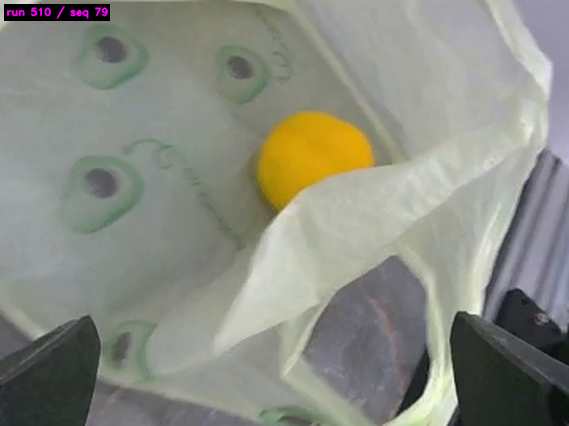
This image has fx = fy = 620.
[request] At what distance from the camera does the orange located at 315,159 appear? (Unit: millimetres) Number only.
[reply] 420
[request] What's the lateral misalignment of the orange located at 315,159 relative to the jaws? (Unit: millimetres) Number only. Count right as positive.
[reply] 25
